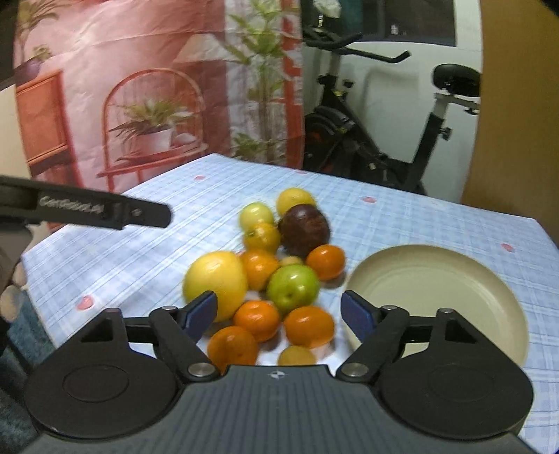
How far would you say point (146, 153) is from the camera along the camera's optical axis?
2.892ft

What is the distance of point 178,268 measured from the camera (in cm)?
29.2

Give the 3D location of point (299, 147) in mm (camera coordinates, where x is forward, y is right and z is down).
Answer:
(1284, 116, -422)

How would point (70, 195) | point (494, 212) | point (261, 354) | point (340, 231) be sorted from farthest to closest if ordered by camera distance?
point (494, 212), point (340, 231), point (261, 354), point (70, 195)

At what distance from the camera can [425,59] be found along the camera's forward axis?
0.906 meters

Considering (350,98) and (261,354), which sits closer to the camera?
(261,354)

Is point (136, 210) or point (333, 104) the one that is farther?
point (333, 104)

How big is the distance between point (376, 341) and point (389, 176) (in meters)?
1.129

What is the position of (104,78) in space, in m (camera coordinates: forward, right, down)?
(0.647, -0.605, -0.536)

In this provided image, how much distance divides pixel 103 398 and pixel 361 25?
1.868 m

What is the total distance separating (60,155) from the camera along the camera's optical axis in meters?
0.666

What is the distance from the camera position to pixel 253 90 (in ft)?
3.344

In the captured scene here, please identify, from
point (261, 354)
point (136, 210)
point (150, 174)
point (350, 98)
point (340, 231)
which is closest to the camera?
point (136, 210)

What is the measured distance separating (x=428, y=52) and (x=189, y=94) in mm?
1115

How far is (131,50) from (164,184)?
62.2 centimetres

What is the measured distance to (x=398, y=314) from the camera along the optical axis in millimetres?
85

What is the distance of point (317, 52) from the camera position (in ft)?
4.607

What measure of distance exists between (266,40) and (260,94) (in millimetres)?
263

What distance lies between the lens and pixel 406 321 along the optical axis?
80 millimetres

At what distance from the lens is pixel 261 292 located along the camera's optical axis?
0.843 feet

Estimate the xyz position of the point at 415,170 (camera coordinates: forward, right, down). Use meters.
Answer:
(0.942, 0.566, -0.248)

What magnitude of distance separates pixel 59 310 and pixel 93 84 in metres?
0.830

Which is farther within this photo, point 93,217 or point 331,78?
point 331,78
